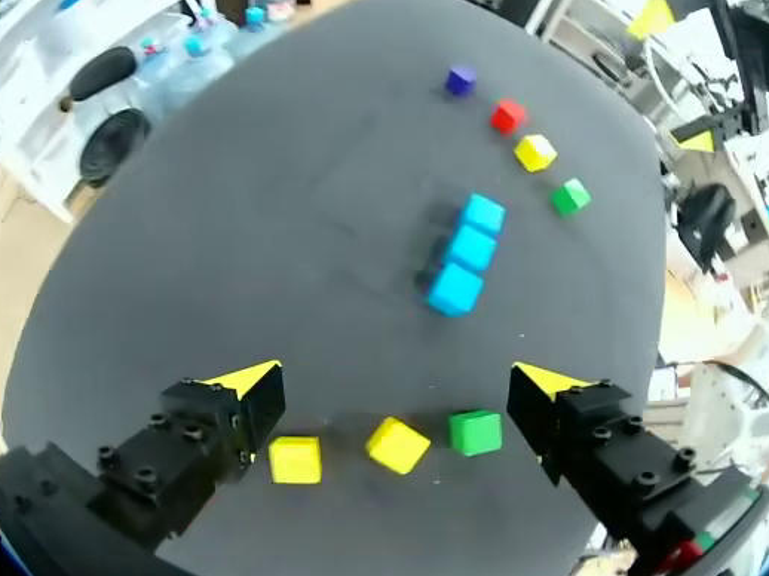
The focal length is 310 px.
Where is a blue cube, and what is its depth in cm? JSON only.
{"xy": [456, 290], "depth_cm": 23.8}
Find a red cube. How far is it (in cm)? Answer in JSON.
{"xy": [508, 119], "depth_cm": 34.0}
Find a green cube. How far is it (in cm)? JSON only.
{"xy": [475, 431], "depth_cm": 19.9}
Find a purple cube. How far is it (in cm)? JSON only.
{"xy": [462, 76], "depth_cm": 34.7}
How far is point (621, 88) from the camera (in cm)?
155.8
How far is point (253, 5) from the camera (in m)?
1.313
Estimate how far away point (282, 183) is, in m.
0.277
